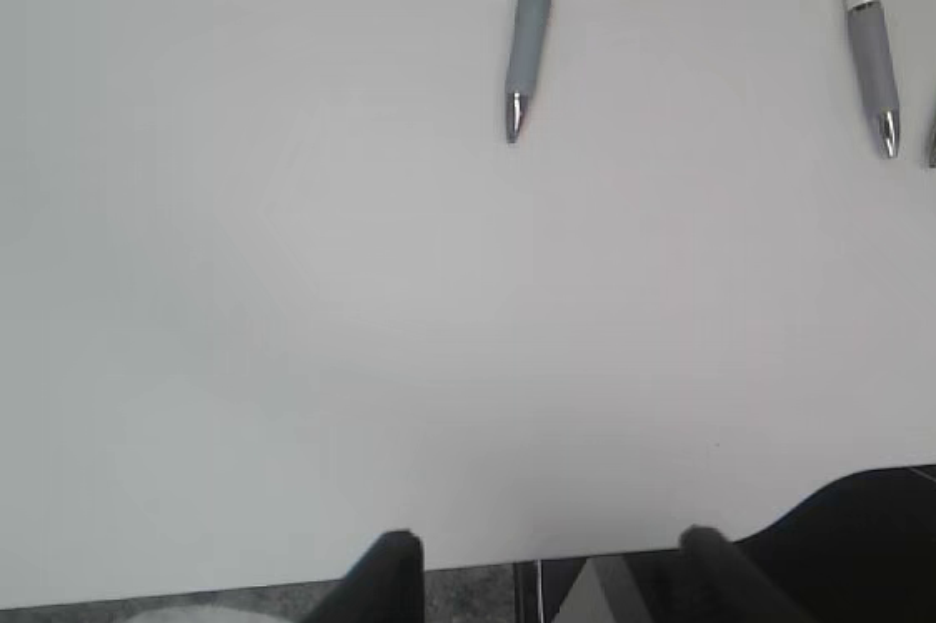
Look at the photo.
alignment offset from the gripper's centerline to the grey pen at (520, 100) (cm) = 0.9 left, then 5.8 up
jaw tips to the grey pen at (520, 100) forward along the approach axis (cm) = 21.3
